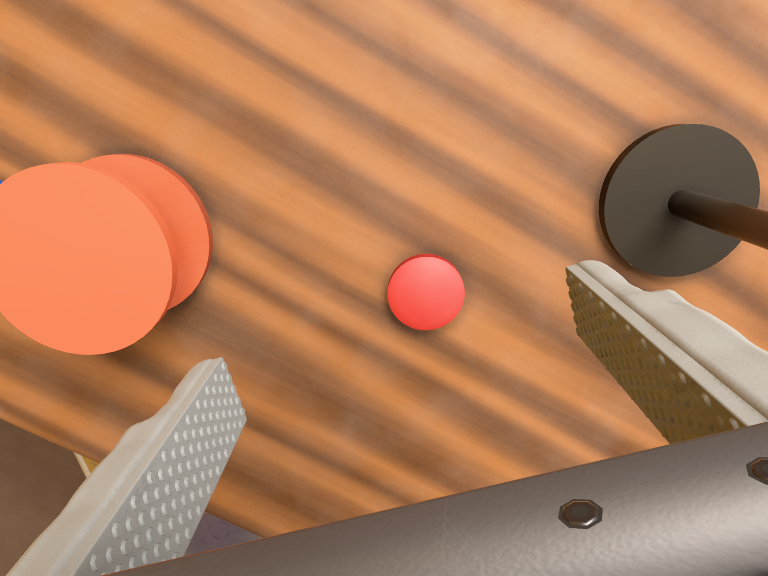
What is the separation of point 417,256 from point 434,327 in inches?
1.84

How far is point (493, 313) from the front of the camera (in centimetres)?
37.2

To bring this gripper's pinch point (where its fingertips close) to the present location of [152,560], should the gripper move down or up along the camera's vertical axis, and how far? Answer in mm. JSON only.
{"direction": "down", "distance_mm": 39}

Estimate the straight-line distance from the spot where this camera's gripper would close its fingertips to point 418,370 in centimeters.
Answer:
20.3

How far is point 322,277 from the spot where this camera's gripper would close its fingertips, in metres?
0.188

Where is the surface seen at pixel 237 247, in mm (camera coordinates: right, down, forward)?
(-92, -25, 361)

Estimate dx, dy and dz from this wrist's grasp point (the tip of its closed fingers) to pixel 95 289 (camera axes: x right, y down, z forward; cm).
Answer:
(-15.3, -1.8, 11.2)

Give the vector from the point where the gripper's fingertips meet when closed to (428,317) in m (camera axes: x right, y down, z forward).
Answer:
(0.023, 0.000, 0.176)

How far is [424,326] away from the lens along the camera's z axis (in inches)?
14.33

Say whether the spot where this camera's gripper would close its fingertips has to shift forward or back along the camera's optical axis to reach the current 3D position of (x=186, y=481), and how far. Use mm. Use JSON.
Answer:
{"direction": "back", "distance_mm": 43}

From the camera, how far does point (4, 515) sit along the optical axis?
54.39 inches

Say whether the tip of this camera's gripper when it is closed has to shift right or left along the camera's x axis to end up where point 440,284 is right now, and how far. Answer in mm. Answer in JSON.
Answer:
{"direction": "right", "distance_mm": 30}

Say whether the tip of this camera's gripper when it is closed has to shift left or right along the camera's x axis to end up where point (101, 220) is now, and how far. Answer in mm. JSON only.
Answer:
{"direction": "left", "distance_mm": 145}

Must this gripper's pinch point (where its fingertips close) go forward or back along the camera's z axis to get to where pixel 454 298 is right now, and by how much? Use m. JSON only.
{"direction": "forward", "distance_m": 0.172}

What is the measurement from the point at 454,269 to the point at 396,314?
1.81 inches

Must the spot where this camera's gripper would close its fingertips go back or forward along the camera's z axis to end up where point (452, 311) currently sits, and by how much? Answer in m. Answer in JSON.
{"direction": "forward", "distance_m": 0.175}

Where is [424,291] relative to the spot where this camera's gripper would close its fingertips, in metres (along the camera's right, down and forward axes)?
(0.020, -0.016, 0.171)

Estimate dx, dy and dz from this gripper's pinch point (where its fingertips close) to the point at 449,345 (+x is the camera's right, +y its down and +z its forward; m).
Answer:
(0.038, 0.019, 0.194)

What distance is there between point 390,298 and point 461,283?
0.148 feet

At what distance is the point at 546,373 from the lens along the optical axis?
38.3 centimetres
